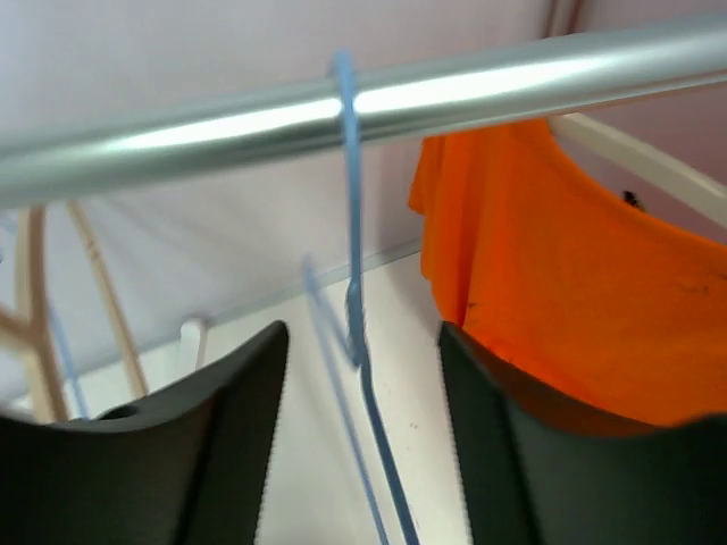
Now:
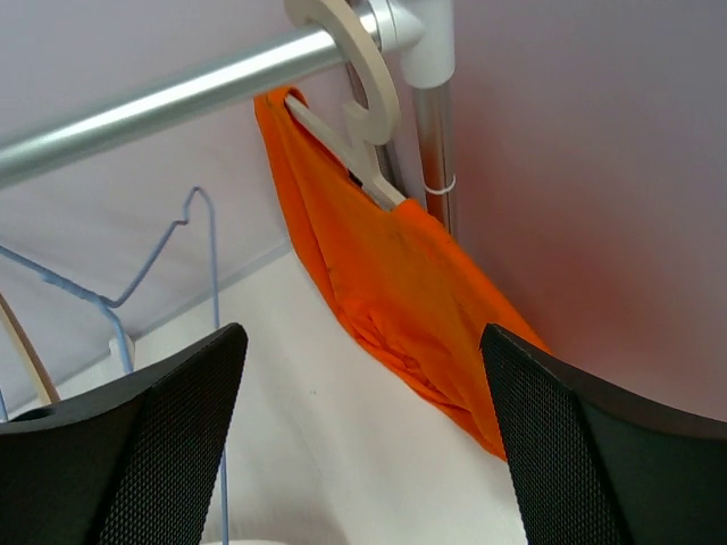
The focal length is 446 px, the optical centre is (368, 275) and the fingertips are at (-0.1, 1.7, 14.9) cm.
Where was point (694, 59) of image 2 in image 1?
out of view
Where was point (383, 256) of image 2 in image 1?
[626, 312]
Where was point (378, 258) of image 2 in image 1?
[600, 311]
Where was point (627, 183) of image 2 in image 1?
out of view
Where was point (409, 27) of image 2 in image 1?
out of view
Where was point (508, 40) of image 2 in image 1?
out of view
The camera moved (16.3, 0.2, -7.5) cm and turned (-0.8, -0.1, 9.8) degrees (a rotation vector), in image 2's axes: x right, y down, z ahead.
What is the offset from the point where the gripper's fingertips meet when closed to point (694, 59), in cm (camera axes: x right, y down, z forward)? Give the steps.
Match in image 1: out of view, so can't triangulate
Depth by eye ≈ 19.1 cm
Right of the camera ≈ 14.2 cm
Down from the camera ≈ -9.4 cm
From the fingertips = (right, down, depth) - fingertips = (14.2, -9.4, 19.1) - (-0.1, 1.7, 14.9) = (14.3, -11.1, 4.2) cm
Is that point where the fingertips would close? no
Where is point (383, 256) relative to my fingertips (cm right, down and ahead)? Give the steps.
Match in image 1: (626, 312)
Lens distortion: small
Corrected for the turn = (626, 312) rotated by (0.8, 0.1, -9.8) degrees = (629, 261)
Disparity in x = 629 - 383 = 246 px
Pixels from centre = 629 - 368 = 261 px
Depth = (focal length · move right - pixels from centre · move ahead) / disparity = (446 · 16.3 - 261 · (-7.5)) / 246 = (7269.8 - (-1957.5)) / 246 = 9227.3 / 246 = 37.5 cm
Right of the camera = (x - centre x) · depth / focal length = (383 - 368) · 37.5 / 446 = 1.3 cm
Down from the camera = (y - centre y) · depth / focal length = (256 - 275) · 37.5 / 446 = -1.6 cm
From the fingertips = (right, down, depth) - fingertips = (1.3, -1.6, 37.5) - (-0.1, 1.7, 14.9) = (1.4, -3.3, 22.6) cm
Is that point where the fingertips would close? no
